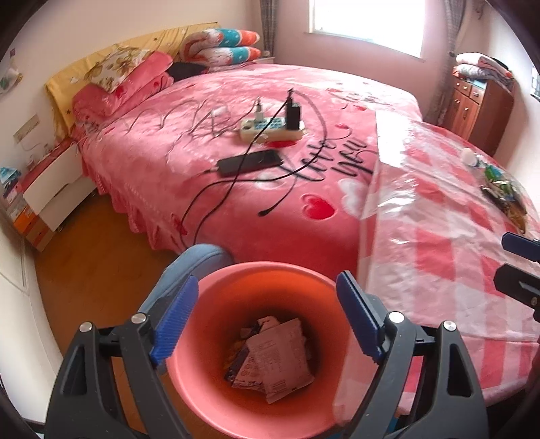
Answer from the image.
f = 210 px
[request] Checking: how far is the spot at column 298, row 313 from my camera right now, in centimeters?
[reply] About 29.5 cm
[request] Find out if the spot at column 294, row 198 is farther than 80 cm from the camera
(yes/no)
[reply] No
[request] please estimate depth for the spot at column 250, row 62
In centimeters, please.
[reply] About 165.3 cm
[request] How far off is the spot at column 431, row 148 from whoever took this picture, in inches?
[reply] About 12.0 in
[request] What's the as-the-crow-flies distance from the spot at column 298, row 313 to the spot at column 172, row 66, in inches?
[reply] About 72.3 in
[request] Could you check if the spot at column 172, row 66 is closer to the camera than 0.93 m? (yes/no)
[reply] No
